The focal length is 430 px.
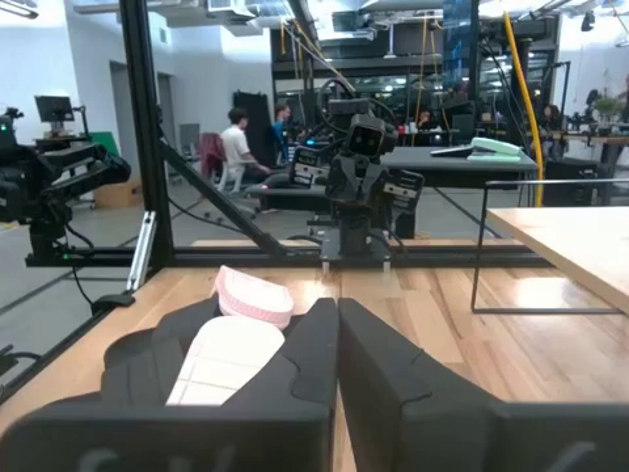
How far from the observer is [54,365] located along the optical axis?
47.0 centimetres

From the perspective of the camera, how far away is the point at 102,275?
80.9cm

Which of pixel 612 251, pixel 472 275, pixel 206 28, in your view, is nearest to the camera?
pixel 612 251

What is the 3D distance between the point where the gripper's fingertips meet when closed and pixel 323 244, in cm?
69.3

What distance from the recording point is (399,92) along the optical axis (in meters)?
5.139

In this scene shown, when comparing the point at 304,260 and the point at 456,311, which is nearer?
the point at 456,311

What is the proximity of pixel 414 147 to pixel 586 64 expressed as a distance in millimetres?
4556

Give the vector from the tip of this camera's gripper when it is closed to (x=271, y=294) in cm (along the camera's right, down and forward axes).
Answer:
(-5.4, 4.4, 35.1)

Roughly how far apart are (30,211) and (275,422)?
90.1cm

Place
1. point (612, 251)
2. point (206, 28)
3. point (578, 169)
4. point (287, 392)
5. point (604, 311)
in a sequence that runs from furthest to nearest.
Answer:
point (206, 28) → point (578, 169) → point (604, 311) → point (612, 251) → point (287, 392)

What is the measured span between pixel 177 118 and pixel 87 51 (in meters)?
1.330

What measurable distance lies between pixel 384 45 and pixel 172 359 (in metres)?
5.434

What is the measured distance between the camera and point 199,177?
74.1 centimetres

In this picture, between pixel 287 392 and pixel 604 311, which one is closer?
pixel 287 392

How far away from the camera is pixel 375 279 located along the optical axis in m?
0.712

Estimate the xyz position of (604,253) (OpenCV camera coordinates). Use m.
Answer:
(0.235, 0.014, 0.348)

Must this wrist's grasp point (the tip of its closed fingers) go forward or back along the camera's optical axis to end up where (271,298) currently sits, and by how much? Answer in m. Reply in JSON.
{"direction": "forward", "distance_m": 0.334}

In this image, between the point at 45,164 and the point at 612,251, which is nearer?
the point at 612,251

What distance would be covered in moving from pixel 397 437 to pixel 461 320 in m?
0.533

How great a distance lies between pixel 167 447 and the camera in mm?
35

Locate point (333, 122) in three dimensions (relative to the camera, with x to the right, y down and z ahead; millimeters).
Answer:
(28, -170, 640)

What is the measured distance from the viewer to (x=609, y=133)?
455.4 centimetres

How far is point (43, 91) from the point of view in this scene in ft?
15.488

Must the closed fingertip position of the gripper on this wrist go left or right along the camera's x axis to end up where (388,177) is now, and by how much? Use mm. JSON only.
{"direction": "right", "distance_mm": 96}

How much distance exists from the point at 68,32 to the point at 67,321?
5.282 meters

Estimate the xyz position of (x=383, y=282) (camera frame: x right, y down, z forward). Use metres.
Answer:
(0.112, 0.076, 0.698)

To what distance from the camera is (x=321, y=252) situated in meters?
0.774
